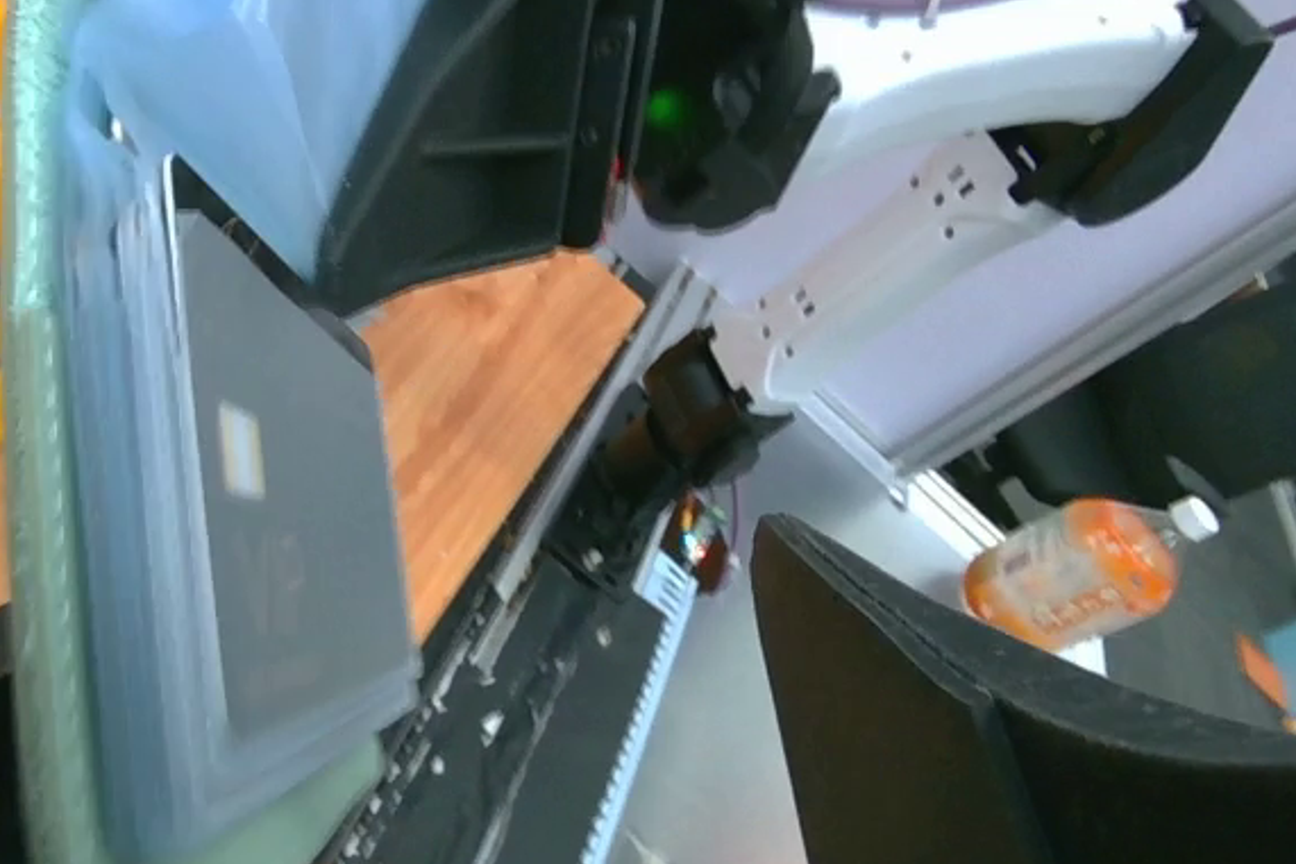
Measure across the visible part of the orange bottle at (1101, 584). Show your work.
Physical size ≈ 11.1 cm
Edges: (1066, 505), (1121, 628)
Apparent size = √((1121 − 1066)² + (628 − 505)²) = 135 px
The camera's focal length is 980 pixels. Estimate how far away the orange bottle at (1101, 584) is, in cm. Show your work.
Depth = focal length × physical size / apparent size = 980 × 11.1 / 135 = 80.6 cm
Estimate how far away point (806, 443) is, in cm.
90.0
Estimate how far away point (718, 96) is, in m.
0.305
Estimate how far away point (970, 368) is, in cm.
88.7
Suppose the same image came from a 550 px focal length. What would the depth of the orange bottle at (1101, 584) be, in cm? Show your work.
Depth = focal length × physical size / apparent size = 550 × 11.1 / 135 = 45.2 cm
